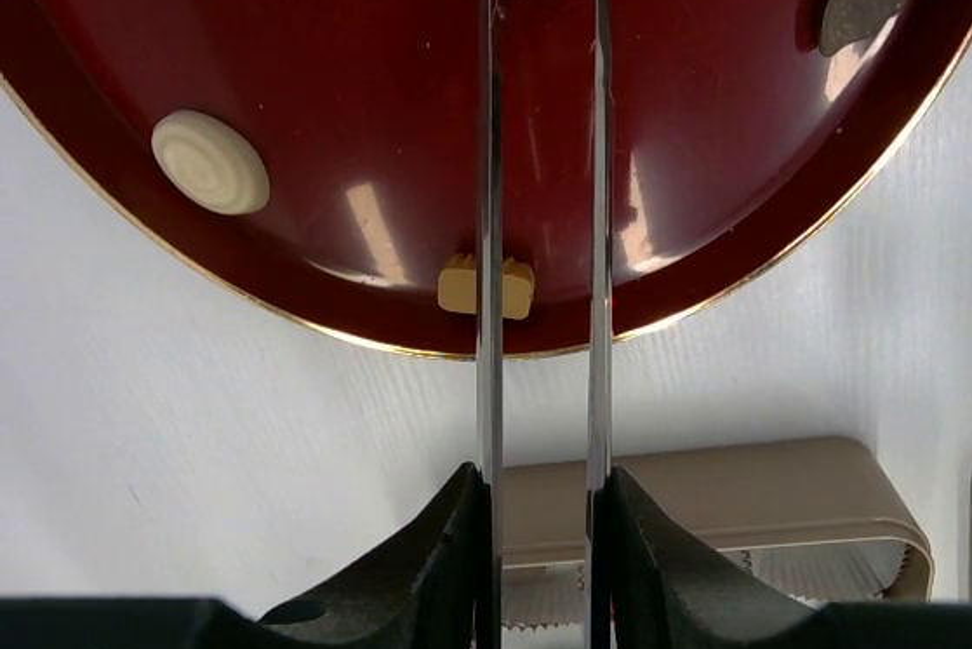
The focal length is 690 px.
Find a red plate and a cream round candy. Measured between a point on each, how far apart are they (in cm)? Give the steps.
Red plate: at (345, 75), depth ≈ 21.8 cm
Cream round candy: at (211, 162), depth ≈ 22.0 cm
Gap across the image ≈ 5.2 cm
Depth gap = 22.0 - 21.8 = 0.2 cm
Distance = sqrt(gap across the image^2 + depth gap^2) = sqrt(5.2^2 + 0.2^2) = 5.2 cm
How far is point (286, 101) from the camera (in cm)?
22.2
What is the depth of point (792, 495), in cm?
25.2
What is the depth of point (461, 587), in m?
0.093
